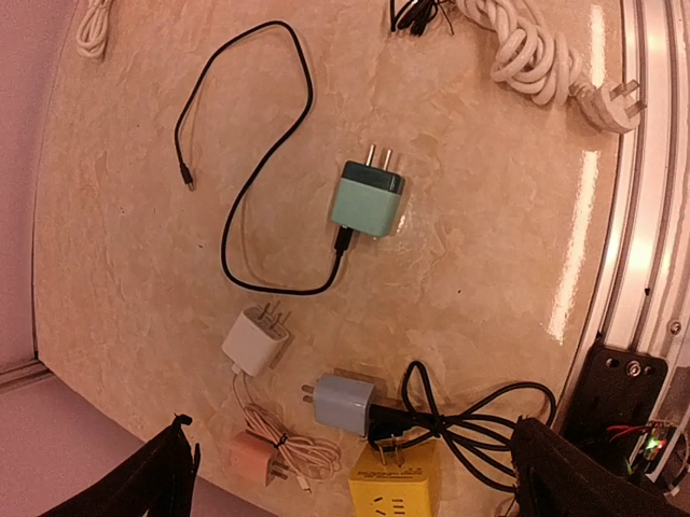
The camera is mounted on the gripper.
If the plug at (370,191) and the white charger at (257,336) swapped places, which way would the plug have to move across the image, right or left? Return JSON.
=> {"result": "left"}
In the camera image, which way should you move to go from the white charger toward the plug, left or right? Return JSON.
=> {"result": "right"}
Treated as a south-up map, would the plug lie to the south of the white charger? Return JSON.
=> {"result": "yes"}
